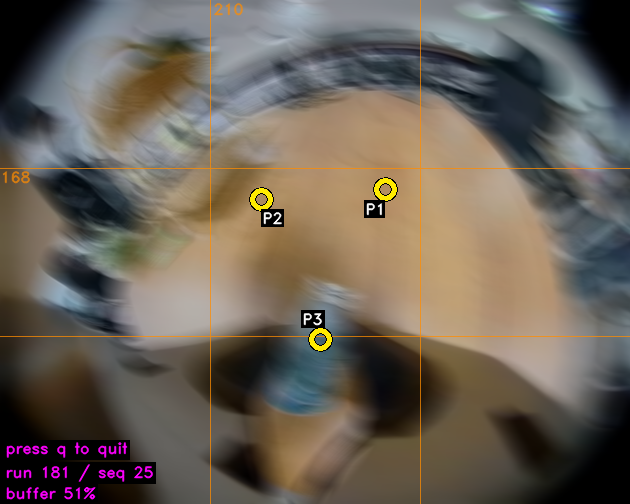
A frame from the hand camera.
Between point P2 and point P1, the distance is 15.6 centimetres.
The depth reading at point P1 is 15.3 centimetres.
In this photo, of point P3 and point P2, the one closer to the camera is point P3.
